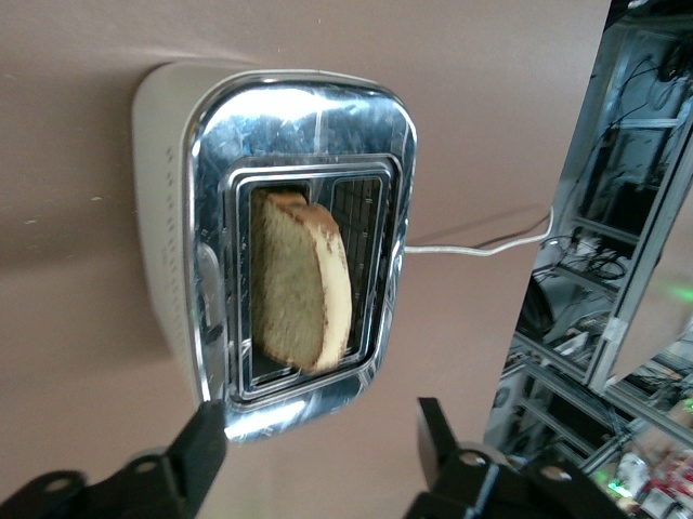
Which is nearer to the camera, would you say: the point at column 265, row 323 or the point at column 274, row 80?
The point at column 274, row 80

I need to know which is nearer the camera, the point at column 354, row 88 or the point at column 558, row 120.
The point at column 354, row 88

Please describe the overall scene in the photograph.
A toaster with a shiny metal top and a pale body stands on a plain, pinkish-beige surface, with a piece of bread in one of its slots. Two black gripper fingers are visible along the lower edge of the view. Metal framing, cables and assorted clutter appear in the background on the right.

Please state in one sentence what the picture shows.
The picture shows a piece of bread resting in the slot of a toaster on a plain surface, with two black gripper fingers in the foreground.

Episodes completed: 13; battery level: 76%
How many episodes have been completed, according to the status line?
According to the status line, 13 episodes have been completed.

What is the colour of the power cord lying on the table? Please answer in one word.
White

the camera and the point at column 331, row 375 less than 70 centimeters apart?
Yes

